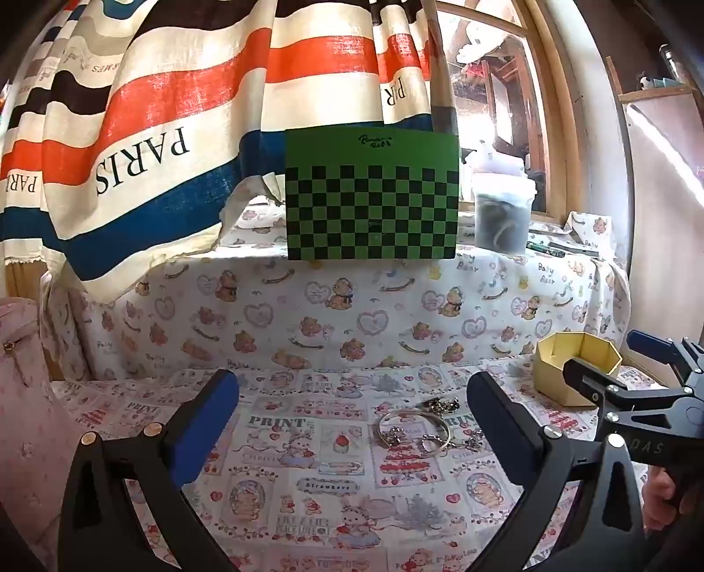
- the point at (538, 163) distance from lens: 67.4 centimetres
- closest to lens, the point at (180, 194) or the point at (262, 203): the point at (180, 194)
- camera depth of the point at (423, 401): 26.1 centimetres
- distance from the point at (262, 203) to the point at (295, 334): 21.7 centimetres
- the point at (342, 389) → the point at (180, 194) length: 28.1 centimetres
